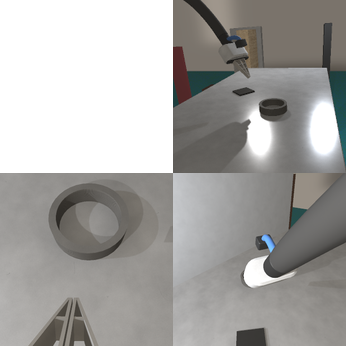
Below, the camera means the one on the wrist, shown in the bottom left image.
Q: Approach-axis distance from fingertips to the roll of tape, please. Use inches. Digits only.
A: 6.3
